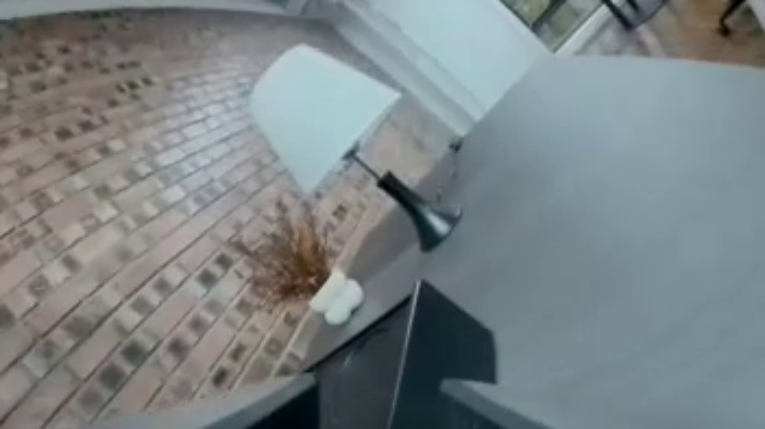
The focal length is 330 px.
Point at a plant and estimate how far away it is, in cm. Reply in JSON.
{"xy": [293, 264], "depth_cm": 60.7}
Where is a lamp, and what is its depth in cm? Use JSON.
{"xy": [312, 105], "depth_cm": 43.0}
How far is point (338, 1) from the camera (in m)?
3.001
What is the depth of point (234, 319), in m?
0.772
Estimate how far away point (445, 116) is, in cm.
340.5
